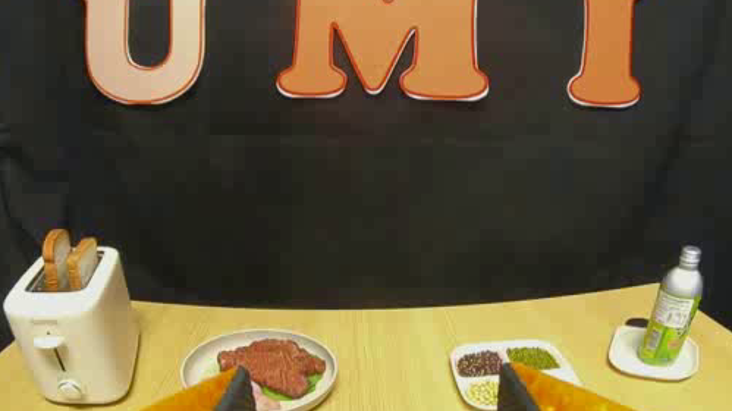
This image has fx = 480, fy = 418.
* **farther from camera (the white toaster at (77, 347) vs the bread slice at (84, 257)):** the bread slice
